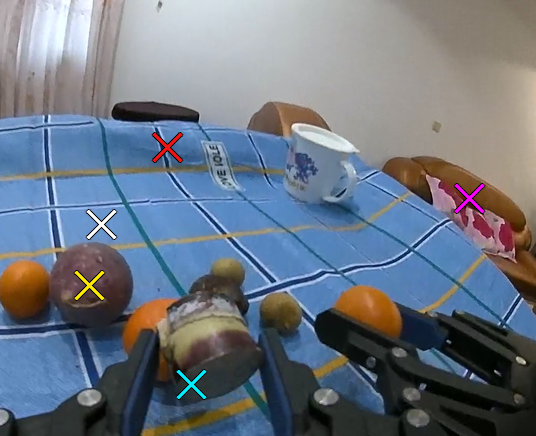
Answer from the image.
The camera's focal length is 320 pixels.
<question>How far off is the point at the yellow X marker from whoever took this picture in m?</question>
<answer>0.139 metres</answer>
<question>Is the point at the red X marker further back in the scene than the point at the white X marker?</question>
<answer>Yes</answer>
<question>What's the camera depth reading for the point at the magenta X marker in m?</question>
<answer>2.338 metres</answer>
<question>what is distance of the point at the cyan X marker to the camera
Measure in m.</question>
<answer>0.092 metres</answer>
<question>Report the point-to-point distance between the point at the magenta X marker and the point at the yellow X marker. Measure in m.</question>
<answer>2.892 metres</answer>
